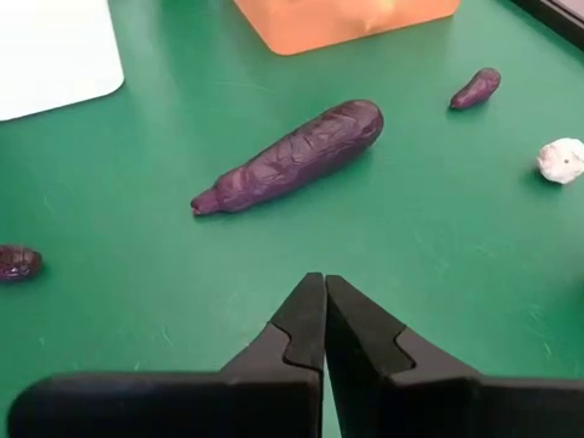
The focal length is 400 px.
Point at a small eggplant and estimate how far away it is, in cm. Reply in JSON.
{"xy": [5, 263], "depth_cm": 24.3}
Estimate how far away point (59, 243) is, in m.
0.269
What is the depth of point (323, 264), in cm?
26.8
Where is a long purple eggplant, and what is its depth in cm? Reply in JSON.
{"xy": [332, 139], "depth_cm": 28.7}
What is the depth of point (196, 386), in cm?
3.4
